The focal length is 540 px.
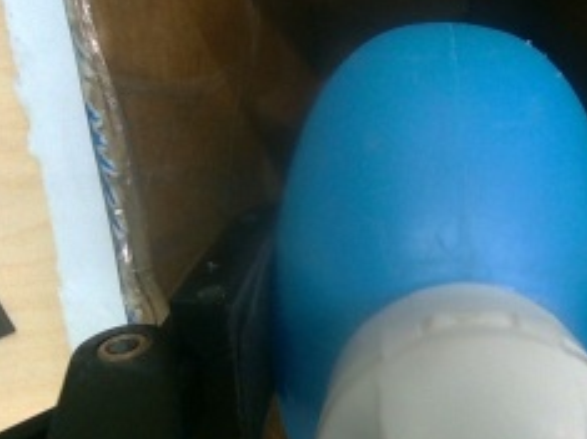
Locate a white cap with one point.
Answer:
(478,402)

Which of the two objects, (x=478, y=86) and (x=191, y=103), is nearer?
(x=478, y=86)

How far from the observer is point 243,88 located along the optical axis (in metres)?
0.14

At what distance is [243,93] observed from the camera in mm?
139

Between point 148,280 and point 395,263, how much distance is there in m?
0.04

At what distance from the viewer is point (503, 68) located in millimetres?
76

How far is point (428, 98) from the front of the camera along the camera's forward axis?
74 mm

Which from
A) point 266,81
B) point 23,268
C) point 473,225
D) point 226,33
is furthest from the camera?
point 23,268

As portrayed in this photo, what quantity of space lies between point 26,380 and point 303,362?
30.2 centimetres

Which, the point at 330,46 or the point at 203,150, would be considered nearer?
the point at 203,150

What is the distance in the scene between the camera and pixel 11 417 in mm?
341

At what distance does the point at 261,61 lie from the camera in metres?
0.15

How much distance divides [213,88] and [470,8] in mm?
145

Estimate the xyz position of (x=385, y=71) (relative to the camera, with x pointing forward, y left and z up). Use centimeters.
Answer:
(7.9, -1.4, 2.2)

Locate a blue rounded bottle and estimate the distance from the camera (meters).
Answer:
(448,193), 0.069 meters

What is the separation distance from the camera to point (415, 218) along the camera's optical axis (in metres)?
0.07

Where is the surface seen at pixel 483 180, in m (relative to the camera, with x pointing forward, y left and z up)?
(0.070, -0.025, 0.005)

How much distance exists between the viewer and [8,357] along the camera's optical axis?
331 millimetres

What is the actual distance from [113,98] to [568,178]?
0.226 ft
